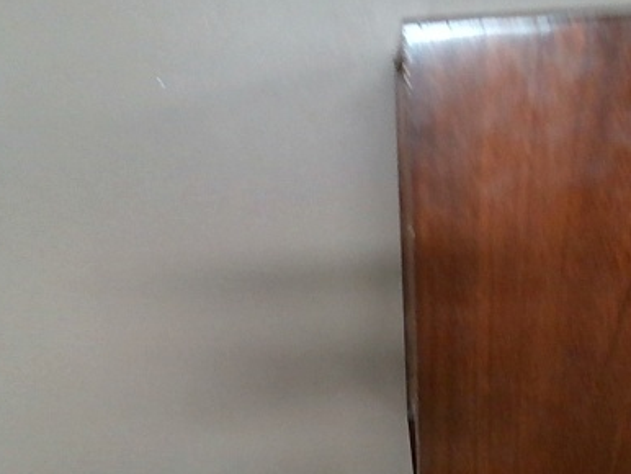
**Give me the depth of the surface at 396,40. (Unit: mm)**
540 mm

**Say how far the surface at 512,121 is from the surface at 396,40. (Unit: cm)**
22.5 cm

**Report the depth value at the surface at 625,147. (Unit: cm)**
34.1 cm

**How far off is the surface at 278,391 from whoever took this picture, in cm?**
61.2 cm

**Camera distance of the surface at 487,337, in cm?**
36.8 cm

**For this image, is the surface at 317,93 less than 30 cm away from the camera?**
no

